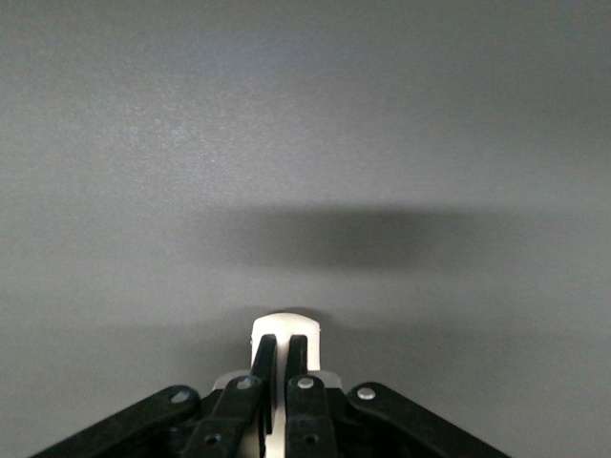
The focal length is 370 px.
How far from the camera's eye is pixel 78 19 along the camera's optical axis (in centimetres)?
15.9

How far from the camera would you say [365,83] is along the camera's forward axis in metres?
0.164

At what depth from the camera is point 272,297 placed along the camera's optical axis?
0.578 feet

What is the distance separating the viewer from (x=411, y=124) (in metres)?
0.167

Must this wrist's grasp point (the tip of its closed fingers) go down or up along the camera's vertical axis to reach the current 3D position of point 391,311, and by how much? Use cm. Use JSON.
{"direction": "up", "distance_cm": 2.4}

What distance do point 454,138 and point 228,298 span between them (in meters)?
0.128

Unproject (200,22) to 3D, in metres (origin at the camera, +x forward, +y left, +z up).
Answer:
(0.160, 0.047, 0.092)

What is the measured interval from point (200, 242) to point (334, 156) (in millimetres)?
74

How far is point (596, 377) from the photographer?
18.5cm

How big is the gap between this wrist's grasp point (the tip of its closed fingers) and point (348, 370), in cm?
3.6

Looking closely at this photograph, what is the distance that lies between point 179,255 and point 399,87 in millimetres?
127

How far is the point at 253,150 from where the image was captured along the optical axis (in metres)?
0.167

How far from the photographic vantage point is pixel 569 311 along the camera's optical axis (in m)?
0.180

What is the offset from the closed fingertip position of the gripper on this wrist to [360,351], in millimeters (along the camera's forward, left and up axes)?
(17, -36, 4)

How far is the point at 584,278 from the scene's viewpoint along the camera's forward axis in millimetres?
178

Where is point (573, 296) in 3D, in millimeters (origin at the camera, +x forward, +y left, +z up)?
(179, -129, -31)

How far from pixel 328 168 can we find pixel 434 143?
0.163 feet

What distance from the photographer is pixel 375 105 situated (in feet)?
0.543

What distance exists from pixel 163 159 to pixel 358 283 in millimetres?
106

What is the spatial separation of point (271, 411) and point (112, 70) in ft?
0.516

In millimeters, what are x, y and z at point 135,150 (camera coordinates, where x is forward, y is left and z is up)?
(166, 78, 37)

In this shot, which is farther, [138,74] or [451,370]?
[451,370]

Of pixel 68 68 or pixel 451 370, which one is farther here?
pixel 451 370

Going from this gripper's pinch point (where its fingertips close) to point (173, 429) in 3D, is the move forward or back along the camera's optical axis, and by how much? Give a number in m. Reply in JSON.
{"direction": "back", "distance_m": 0.061}
